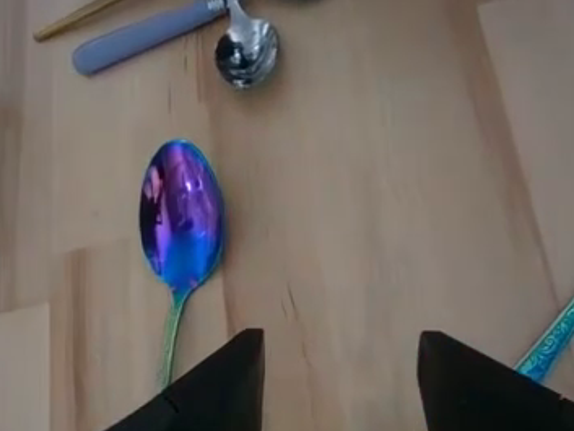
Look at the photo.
Which way — left or right — should the gripper slide to avoid the silver spoon at column 249, row 44? Right.
Would the lilac handle at column 140, row 36 need to travel left to come in line with the gripper, which stays still? No.
Is 9.4 centimeters of forward travel too little to carry the fingertips to the point where they line up with the silver spoon at column 249, row 44? Yes.
